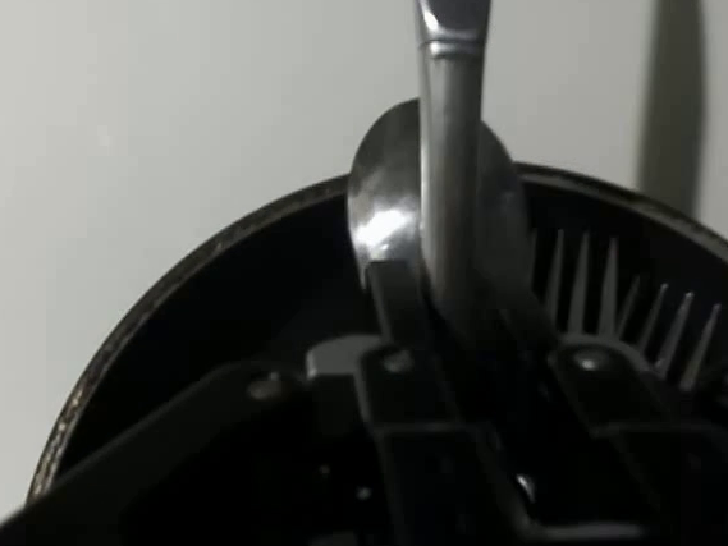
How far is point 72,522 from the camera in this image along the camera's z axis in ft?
0.31

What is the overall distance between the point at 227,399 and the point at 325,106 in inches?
6.05

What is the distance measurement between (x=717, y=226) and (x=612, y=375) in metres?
0.15

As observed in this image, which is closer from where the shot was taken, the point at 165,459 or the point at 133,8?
the point at 165,459

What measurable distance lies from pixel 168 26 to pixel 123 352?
0.10m

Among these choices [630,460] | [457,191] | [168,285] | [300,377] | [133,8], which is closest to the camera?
[630,460]

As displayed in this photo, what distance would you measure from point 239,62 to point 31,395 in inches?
4.17

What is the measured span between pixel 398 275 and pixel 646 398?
0.163 feet

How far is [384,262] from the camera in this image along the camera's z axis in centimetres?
16.6

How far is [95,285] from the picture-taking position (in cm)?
24.1

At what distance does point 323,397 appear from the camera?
12.8cm

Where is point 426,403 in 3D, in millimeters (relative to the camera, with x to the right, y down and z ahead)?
(8, 16, 121)

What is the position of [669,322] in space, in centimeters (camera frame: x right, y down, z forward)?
(7.5, 1.2, 24.1)

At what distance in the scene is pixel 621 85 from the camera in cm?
26.9

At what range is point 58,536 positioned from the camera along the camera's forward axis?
93mm

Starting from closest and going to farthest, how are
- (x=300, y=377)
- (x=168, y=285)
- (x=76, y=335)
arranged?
1. (x=300, y=377)
2. (x=168, y=285)
3. (x=76, y=335)

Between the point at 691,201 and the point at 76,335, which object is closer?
the point at 76,335

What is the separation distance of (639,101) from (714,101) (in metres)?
0.02

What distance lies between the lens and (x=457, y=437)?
10.6cm

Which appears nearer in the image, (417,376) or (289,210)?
(417,376)

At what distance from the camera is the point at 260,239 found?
8.43 inches

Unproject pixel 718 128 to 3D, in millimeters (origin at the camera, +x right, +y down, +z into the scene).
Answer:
(98, -41, 269)

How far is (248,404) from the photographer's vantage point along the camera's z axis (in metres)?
0.12
